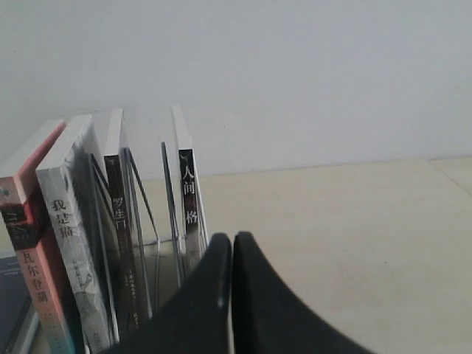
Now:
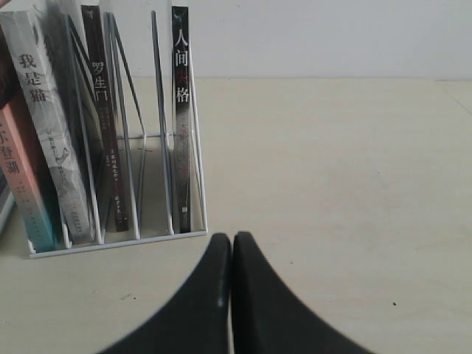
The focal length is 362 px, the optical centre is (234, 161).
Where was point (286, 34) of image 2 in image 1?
[282, 132]
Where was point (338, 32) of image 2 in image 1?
[329, 127]
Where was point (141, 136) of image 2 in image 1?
[155, 242]
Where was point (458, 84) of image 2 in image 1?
[450, 162]
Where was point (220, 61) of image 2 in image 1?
[225, 160]
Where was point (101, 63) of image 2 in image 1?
[120, 198]
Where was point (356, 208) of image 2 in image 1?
[367, 302]
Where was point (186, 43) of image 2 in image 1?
[192, 176]
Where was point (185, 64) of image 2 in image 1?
[192, 192]
